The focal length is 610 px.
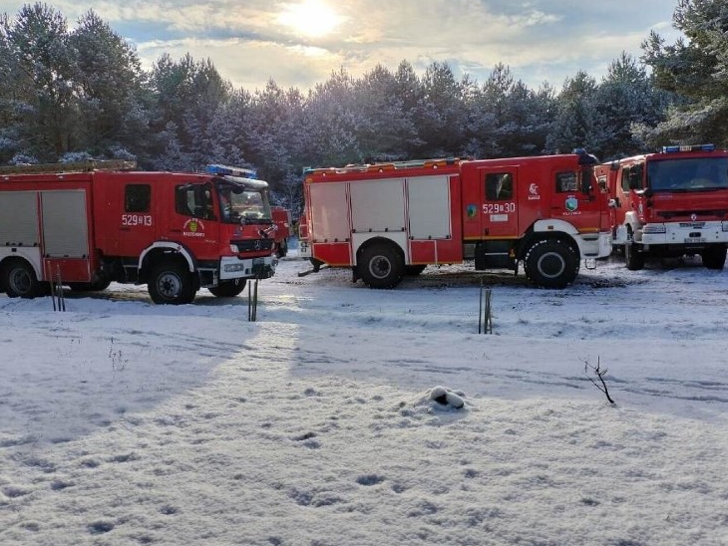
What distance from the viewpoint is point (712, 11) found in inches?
786

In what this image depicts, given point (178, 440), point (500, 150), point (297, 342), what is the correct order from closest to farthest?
1. point (178, 440)
2. point (297, 342)
3. point (500, 150)

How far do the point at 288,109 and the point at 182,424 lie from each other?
34496mm

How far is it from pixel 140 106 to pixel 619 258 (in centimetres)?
2526

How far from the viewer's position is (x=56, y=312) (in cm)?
1050

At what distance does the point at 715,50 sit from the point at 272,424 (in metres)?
20.6

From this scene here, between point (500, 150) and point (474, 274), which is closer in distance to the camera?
point (474, 274)

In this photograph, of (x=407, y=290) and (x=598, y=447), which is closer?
(x=598, y=447)

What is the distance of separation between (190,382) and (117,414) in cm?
100

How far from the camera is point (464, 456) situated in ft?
12.4

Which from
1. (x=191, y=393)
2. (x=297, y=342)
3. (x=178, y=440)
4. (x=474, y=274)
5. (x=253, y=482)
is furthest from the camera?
(x=474, y=274)

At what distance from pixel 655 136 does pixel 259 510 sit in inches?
909

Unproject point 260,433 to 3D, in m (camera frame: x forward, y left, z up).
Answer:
(4.28, 0.72, -1.13)

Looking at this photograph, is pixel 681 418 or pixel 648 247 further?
pixel 648 247

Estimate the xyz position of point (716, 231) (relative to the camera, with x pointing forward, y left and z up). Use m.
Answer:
(13.62, -8.08, 0.95)

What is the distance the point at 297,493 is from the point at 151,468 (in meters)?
1.00

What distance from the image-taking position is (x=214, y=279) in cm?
1148

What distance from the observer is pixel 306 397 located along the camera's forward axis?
5.16m

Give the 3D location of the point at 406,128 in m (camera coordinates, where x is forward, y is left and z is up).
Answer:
(33.31, -2.34, 7.97)

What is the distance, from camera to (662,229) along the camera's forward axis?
45.6ft

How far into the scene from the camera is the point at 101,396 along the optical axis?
205 inches

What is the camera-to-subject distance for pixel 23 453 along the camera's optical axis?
399cm

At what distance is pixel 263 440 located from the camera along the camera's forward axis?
163 inches
